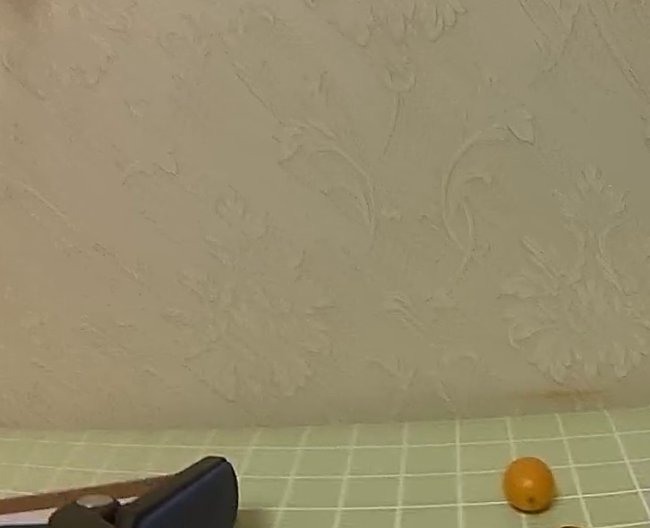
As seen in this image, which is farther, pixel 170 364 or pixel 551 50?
pixel 170 364

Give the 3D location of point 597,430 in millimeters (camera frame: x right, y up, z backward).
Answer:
(192, -119, -437)

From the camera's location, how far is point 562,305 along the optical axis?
0.477m

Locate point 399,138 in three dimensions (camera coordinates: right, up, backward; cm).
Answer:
(5.2, 9.0, -46.9)

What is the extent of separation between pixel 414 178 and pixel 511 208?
0.240ft

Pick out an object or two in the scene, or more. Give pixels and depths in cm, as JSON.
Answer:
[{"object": "green gridded tabletop", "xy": [378, 504], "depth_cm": 39.8}]

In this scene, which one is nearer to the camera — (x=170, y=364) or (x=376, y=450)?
(x=376, y=450)

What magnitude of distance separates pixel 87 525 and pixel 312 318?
42.3 centimetres

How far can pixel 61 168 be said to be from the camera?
0.519 m

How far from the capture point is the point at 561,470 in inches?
15.77

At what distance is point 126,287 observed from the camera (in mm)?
534

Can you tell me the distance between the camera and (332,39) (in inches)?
18.11

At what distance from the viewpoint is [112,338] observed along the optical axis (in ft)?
1.794

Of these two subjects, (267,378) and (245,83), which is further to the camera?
(267,378)

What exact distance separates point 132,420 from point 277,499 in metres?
0.202

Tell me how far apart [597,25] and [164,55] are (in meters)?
0.318

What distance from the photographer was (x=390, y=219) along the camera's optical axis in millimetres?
485

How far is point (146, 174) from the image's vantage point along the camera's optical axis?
0.508m
